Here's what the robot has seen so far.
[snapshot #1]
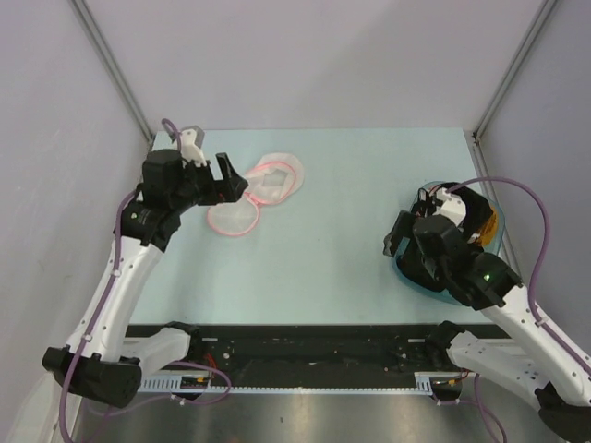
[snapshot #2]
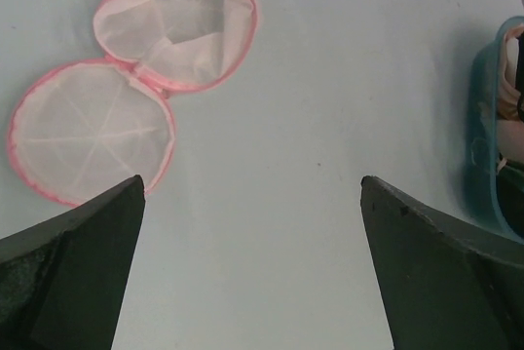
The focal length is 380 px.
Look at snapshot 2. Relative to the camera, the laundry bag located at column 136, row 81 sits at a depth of 42.3 cm.
